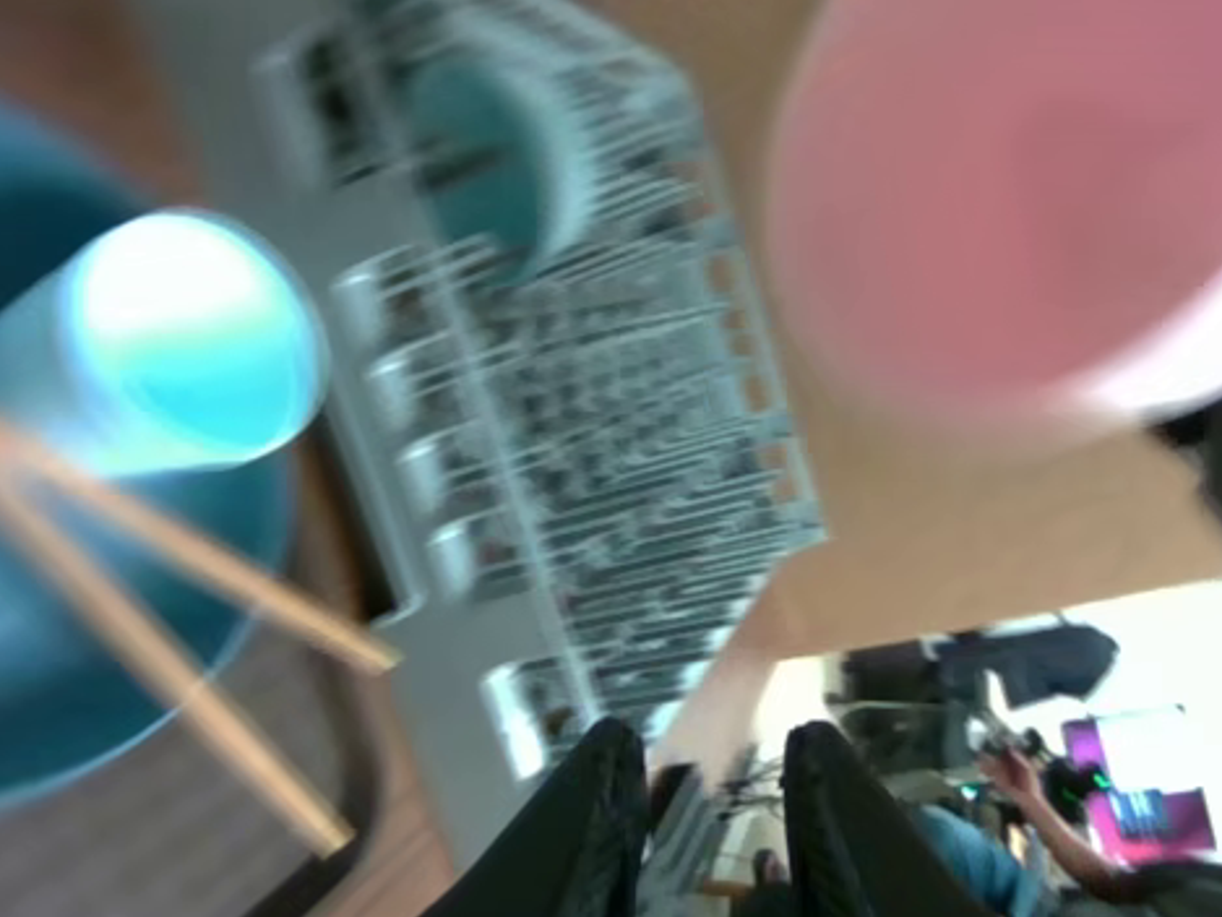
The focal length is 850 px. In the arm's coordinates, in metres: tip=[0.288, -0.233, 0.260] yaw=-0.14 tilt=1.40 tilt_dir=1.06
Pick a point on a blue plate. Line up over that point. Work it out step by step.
Blue plate: at (6, 707)
Spot straight below the gripper: left of the picture
Gap right in the picture: about 0.041 m
Gap up in the picture: about 0.068 m
Picture right, in the arm's axes = (cos(yaw), sin(yaw)) = (cos(-0.14), sin(-0.14)) = (0.990, -0.140)
Picture up, in the arm's axes = (-sin(yaw), cos(yaw)) = (0.140, 0.990)
Move = gap right * picture right + gap up * picture up = 0.041 * (0.990, -0.140) + 0.068 * (0.140, 0.990) = (0.050, 0.062) m
Target = tip + move = (0.288, -0.233) + (0.050, 0.062) = (0.338, -0.171) m
Distance to move = sqrt(0.050^2 + 0.062^2) = 0.080 m
Lined up already (within 0.02 m)? 0.080 >= 0.02, so no
